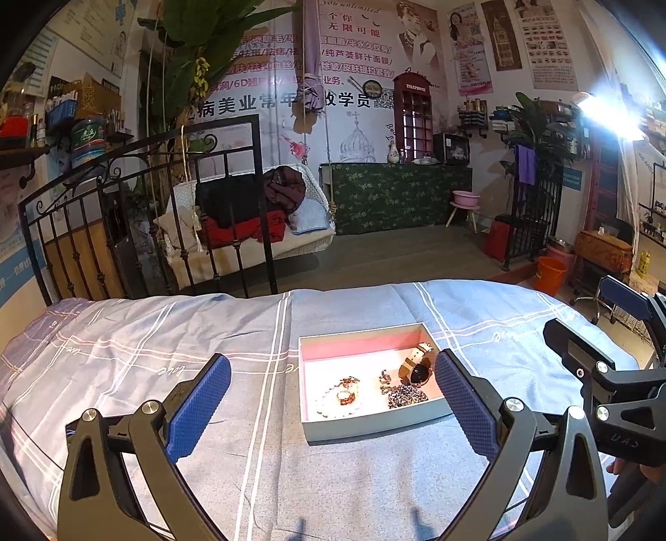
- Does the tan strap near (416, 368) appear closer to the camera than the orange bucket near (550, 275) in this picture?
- yes
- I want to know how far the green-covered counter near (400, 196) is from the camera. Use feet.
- 8.6 feet, roughly.
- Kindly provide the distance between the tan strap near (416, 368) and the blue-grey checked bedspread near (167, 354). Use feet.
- 1.5 feet or so.
